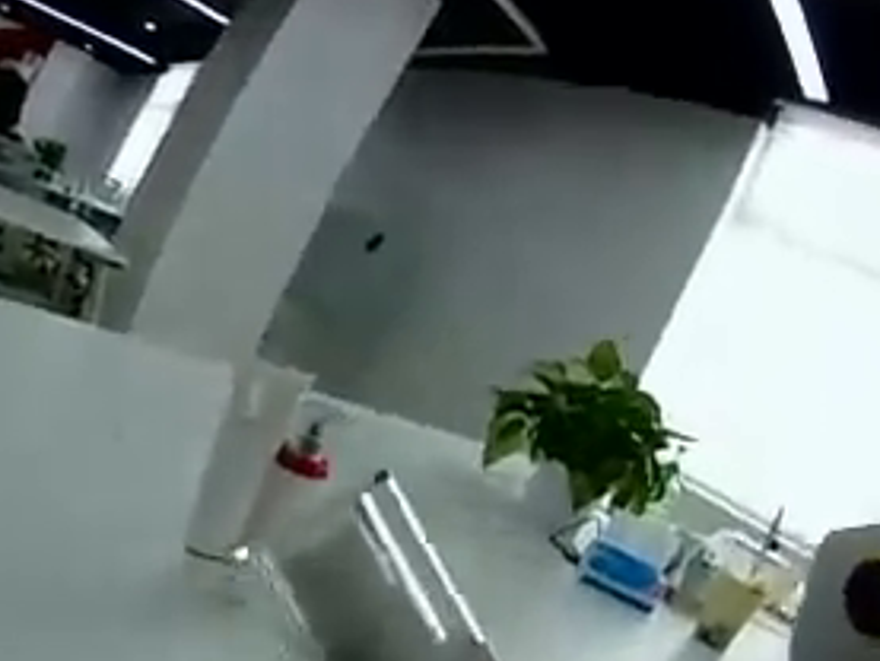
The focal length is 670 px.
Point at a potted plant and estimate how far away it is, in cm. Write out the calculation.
Pixel: (598, 440)
Edges: (535, 477), (647, 393)
Size in pixels = √((647 - 535)² + (477 - 393)²) = 140 px
Real size ≈ 27.4 cm
Distance = focal length × real size / size in pixels = 670 × 27.4 / 140 = 131.1 cm
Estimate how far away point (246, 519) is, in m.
0.48
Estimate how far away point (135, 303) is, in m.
2.64
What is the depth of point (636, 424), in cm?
125.9
